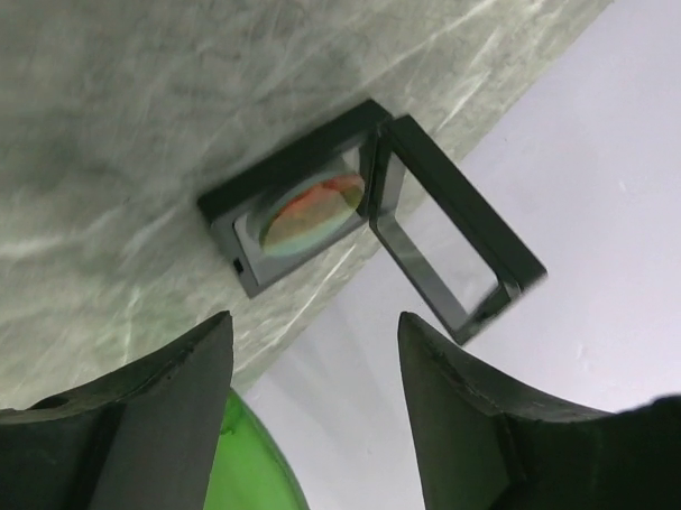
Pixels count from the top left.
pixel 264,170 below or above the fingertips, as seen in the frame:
above
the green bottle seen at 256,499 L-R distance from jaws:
left by 3.6 centimetres
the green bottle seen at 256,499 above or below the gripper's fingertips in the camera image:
below
